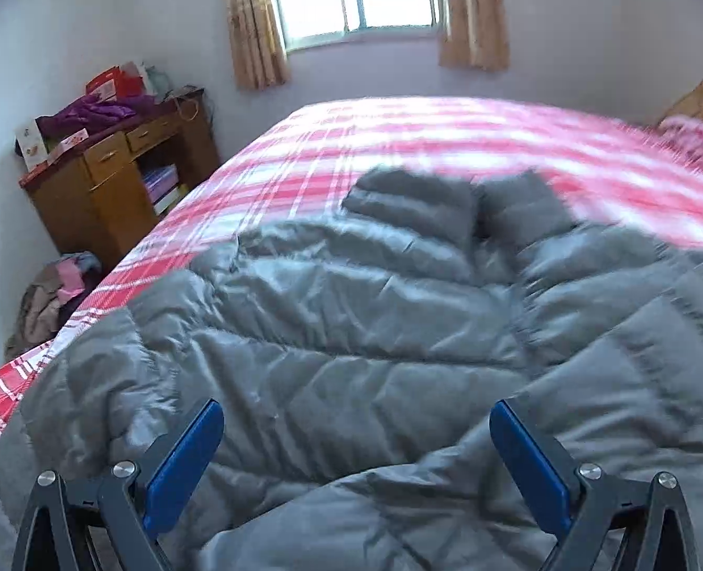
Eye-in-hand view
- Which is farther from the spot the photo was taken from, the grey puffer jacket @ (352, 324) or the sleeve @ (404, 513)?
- the grey puffer jacket
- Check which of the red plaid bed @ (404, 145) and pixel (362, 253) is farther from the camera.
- the red plaid bed @ (404, 145)
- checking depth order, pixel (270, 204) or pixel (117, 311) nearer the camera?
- pixel (117, 311)
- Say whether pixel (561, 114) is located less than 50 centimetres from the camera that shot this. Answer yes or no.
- no
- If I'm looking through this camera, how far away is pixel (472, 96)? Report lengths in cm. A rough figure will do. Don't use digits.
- one hundred fifty-nine centimetres
